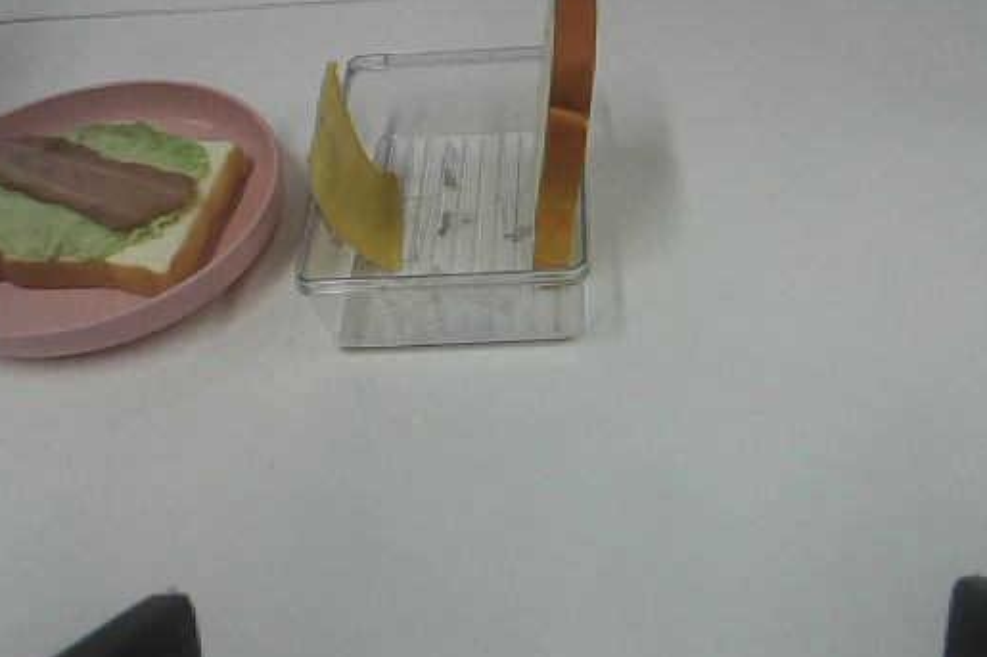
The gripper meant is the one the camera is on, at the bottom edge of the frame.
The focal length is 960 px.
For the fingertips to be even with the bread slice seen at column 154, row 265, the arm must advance 14.7 inches.
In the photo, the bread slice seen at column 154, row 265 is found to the left of the gripper.
